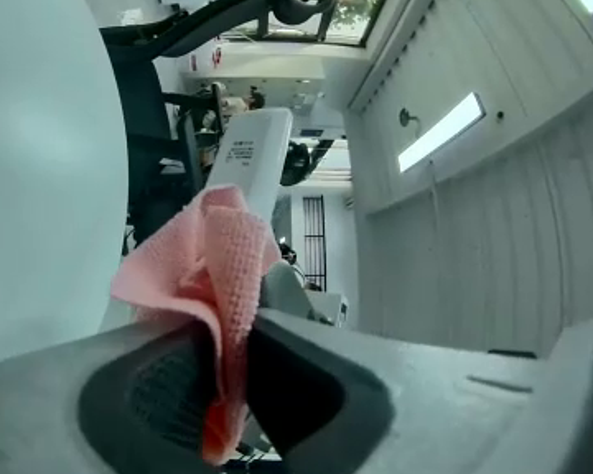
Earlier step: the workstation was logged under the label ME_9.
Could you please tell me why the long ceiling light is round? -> It's actually rectangular, not round.
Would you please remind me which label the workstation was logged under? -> The workstation was logged under the label ME_9.
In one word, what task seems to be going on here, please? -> Wiping
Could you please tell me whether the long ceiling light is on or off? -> It is on.
quick q: point (402, 94) under 6 ft from the cam? -> no
